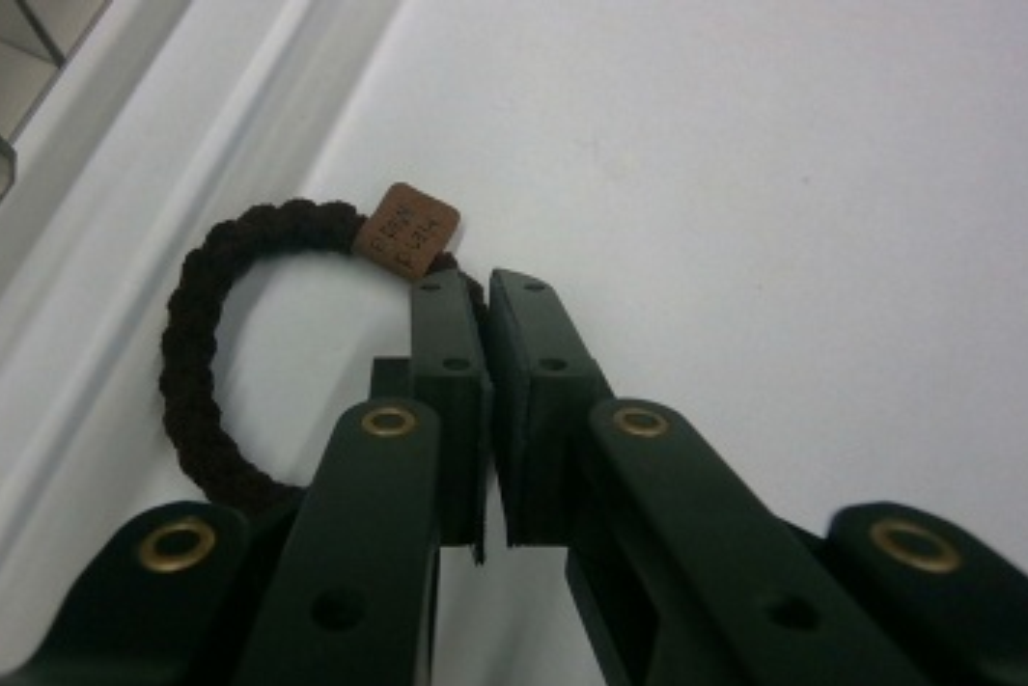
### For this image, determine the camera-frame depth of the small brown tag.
11.1 cm

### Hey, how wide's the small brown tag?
1.4 cm

